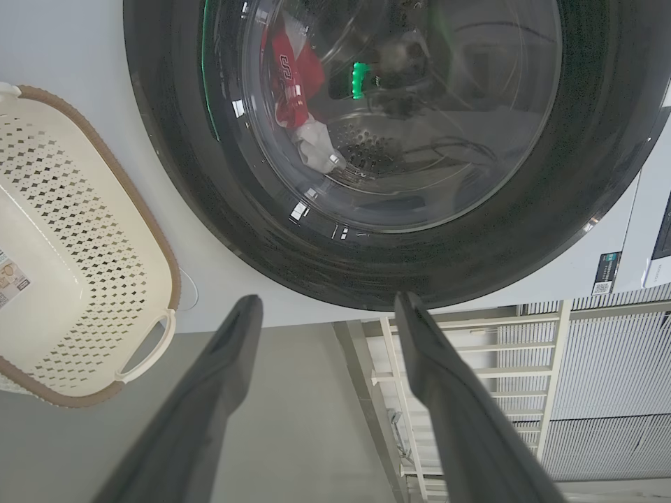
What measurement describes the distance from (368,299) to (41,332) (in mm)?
402

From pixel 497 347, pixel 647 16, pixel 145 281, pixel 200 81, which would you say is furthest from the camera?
pixel 497 347

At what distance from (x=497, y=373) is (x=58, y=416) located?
1705 millimetres

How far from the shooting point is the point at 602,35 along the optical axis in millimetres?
275

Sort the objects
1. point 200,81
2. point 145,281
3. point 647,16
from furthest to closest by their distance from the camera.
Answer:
point 145,281 → point 200,81 → point 647,16

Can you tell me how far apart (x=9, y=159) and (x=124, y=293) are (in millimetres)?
205

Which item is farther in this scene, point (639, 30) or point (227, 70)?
point (227, 70)

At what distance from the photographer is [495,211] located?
0.380 meters

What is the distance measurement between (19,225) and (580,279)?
0.660 m

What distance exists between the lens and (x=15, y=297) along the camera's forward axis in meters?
0.377

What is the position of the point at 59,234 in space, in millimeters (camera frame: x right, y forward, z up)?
(-354, 432, 22)

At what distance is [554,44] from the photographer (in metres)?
0.305

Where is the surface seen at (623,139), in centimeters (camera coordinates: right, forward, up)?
(25.1, 29.0, 9.8)

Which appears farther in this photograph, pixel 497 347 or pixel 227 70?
pixel 497 347

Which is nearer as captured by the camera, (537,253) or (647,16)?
(647,16)

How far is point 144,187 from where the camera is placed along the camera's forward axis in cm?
43.8

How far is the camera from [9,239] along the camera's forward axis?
37.7 centimetres

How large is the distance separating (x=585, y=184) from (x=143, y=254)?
1.716 ft

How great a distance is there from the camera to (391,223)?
421 mm

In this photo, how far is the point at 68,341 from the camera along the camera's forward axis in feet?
1.397

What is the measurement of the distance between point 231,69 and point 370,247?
0.246m

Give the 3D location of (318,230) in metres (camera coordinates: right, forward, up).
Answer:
(-0.021, 0.427, 0.026)

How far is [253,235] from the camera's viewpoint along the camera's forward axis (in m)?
0.407
